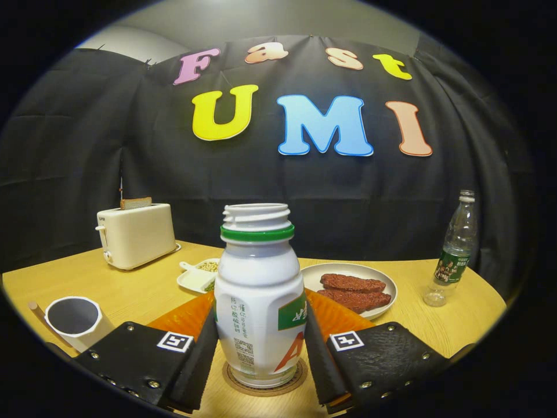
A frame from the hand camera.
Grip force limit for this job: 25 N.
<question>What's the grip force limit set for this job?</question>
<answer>25 N</answer>
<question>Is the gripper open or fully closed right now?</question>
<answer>Partly open, around a bottle</answer>
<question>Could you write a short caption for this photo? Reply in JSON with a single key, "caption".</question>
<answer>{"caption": "A robot gripper around a white bottle at a wooden table, with colourful letters on a black curtain behind"}</answer>
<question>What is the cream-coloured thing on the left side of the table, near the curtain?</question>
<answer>A toaster</answer>
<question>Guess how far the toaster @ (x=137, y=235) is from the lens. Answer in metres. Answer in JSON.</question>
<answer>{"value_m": 0.381}</answer>
